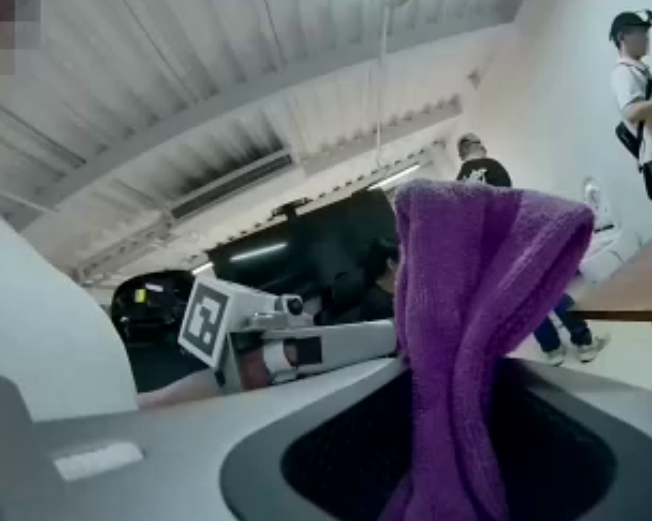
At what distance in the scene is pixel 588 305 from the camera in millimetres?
670

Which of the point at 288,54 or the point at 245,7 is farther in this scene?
the point at 288,54

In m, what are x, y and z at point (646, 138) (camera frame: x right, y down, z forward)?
(1.644, -0.620, 1.055)

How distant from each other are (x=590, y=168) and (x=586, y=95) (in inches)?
29.06

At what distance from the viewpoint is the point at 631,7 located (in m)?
1.11

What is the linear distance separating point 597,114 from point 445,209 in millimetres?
3114

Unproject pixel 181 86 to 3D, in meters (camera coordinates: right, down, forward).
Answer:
(-1.222, -1.279, 2.450)

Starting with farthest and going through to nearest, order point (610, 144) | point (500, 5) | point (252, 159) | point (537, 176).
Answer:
point (252, 159), point (537, 176), point (500, 5), point (610, 144)

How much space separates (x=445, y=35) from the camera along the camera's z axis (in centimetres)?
249.5

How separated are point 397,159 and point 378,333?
5.41 metres

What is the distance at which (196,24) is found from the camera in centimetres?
193.8

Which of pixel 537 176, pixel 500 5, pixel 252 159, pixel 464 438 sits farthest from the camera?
pixel 252 159

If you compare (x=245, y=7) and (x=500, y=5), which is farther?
(x=500, y=5)

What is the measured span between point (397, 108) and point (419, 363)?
14.746ft

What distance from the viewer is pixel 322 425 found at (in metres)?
0.08

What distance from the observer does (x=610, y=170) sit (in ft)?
6.68

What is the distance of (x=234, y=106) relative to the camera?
2.61 m

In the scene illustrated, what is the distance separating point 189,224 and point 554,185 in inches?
167.36

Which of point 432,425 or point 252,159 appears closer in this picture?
point 432,425

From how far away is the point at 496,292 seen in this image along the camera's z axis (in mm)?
87

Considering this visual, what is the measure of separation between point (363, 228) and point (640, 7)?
2.62 metres

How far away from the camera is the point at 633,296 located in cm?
52.2

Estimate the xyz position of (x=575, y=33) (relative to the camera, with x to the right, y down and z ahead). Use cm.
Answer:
(194.4, -192.5, 172.3)
